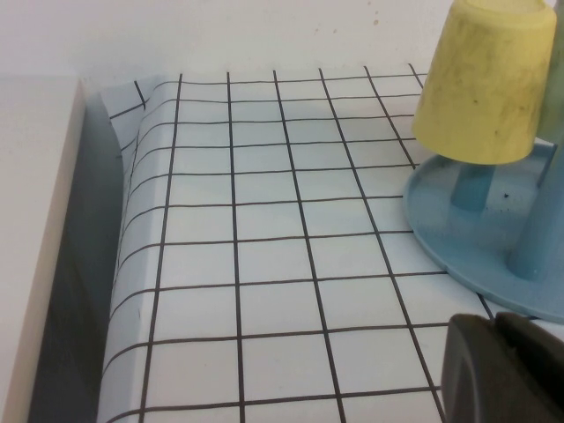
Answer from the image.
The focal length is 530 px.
The photo places pixel column 418, row 77 at a depth of 56.9 cm.
In this image, the depth of pixel column 472, row 86 is roughly 31.4 cm.
The distance between the lens and the stand at column 467, row 239 is 36.6 cm.
